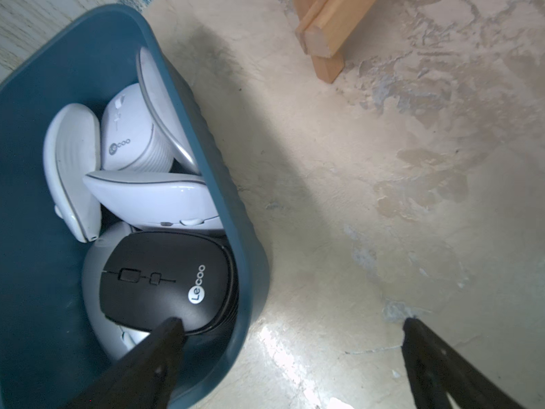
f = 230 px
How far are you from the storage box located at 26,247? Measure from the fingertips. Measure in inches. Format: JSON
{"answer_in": 8.3}

